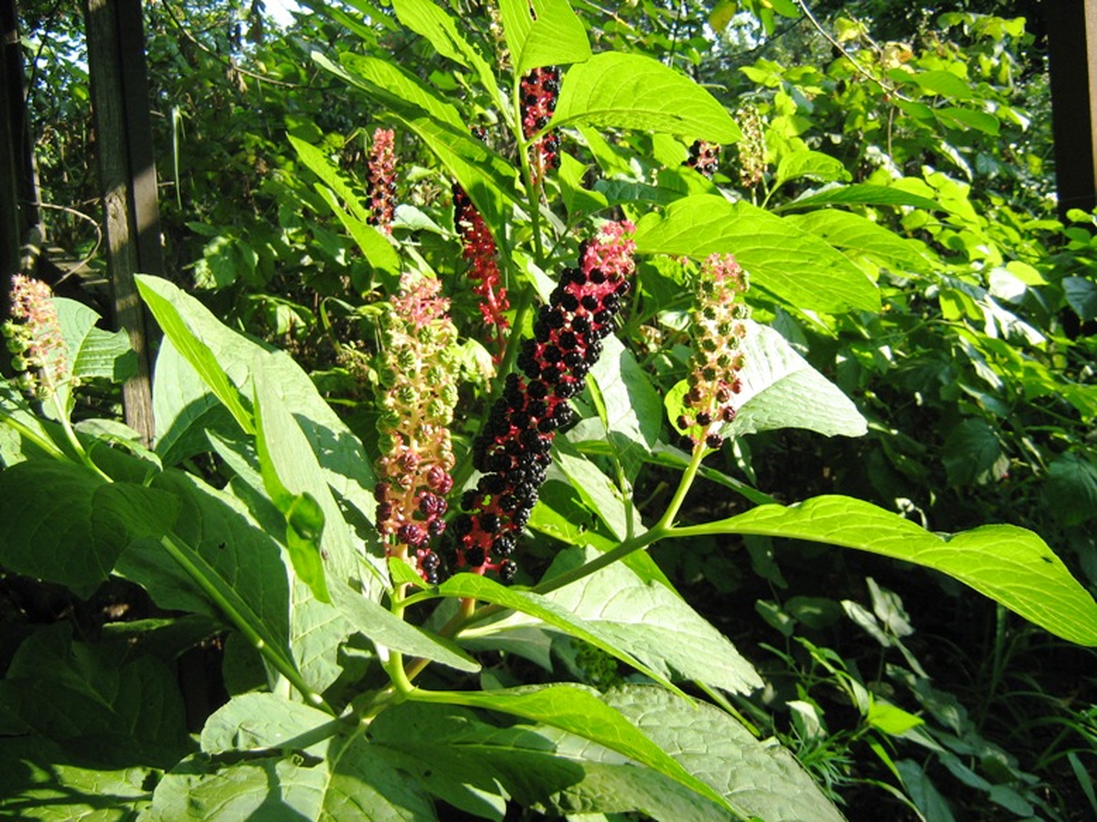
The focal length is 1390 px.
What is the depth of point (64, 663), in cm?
65.6
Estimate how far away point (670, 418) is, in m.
0.587
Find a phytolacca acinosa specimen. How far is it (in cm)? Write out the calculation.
Pixel: (540, 402)
Endpoints: (467, 568), (622, 222)
Span in the image = √((622 - 467)² + (568 - 222)²) = 379 px
True span ≈ 15.4 cm
Depth = focal length × true span / span in the image = 1390 × 15.4 / 379 = 56.5 cm
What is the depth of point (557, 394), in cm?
56.0
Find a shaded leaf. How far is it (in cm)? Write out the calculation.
Pixel: (760, 251)
Endpoints: (650, 215), (879, 296)
Span in the image = √((879 - 650)² + (296 - 215)²) = 243 px
True span ≈ 10.1 cm
Depth = focal length × true span / span in the image = 1390 × 10.1 / 243 = 57.8 cm
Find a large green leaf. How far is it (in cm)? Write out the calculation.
Pixel: (577, 722)
Endpoints: (413, 691), (729, 807)
Span in the image = √((729 - 413)² + (807 - 691)²) = 337 px
True span ≈ 12.1 cm
Depth = focal length × true span / span in the image = 1390 × 12.1 / 337 = 49.9 cm
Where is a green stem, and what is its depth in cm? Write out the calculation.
Pixel: (243, 623)
Endpoints: (162, 537), (333, 715)
Span in the image = √((333 - 162)² + (715 - 537)²) = 247 px
True span ≈ 9.9 cm
Depth = focal length × true span / span in the image = 1390 × 9.9 / 247 = 55.7 cm
